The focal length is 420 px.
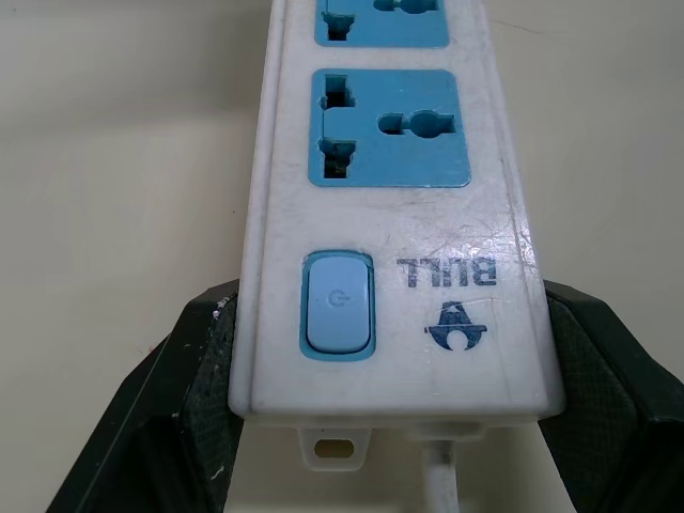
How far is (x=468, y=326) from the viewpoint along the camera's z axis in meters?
0.073

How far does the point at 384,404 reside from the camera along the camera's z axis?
0.069 meters

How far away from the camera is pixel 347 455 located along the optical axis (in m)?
0.083

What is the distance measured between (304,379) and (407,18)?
0.294 ft

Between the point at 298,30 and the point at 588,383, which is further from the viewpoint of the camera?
the point at 298,30

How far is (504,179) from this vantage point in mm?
87

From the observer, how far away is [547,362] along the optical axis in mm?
71

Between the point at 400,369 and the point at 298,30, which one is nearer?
the point at 400,369

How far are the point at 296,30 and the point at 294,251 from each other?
0.061 m

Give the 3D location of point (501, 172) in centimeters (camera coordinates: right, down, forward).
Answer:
(3.3, -1.8, 8.7)

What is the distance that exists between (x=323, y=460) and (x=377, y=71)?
0.280 feet

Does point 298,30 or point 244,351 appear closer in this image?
point 244,351

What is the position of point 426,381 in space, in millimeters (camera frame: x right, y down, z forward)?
(14, 21, 71)

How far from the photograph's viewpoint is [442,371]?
0.233 feet

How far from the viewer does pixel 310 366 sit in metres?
0.072

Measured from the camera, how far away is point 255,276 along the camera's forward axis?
0.079m

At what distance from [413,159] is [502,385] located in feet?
0.154

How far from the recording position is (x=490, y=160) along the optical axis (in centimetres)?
8.8

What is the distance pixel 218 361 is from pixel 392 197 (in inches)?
1.77

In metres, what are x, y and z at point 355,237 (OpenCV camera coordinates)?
(0.003, -0.004, 0.081)
